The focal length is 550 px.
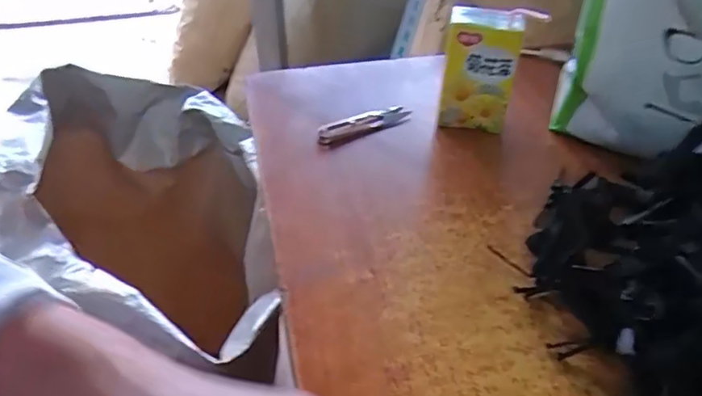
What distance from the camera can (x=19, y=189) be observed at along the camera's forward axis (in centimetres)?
48.7

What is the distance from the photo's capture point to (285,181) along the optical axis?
497 millimetres

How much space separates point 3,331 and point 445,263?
0.29 metres

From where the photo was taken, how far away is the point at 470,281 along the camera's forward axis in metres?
0.40

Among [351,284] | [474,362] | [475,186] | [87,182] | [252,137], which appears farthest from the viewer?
[87,182]

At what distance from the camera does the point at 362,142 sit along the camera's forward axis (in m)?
0.53

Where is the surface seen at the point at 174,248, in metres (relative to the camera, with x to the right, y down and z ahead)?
(-0.258, 0.074, 0.798)

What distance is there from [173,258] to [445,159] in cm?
47.4

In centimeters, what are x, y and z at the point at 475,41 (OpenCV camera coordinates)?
(11.1, -13.9, 48.7)

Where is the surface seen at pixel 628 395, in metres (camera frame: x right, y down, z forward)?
(0.174, 0.123, 0.345)

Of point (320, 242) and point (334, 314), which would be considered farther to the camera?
point (320, 242)

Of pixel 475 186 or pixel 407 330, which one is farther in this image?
pixel 475 186

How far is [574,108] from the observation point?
50.5cm

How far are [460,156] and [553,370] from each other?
0.23 meters

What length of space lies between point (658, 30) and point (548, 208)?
0.508 ft

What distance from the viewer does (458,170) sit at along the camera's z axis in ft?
1.64

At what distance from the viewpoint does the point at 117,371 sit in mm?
235

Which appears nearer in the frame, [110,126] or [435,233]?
[435,233]

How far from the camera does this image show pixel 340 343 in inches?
14.50

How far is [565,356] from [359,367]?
0.13 meters

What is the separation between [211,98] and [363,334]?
0.38 m

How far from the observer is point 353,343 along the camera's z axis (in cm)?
36.7

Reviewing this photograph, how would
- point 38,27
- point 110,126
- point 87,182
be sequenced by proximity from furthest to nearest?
point 38,27
point 87,182
point 110,126
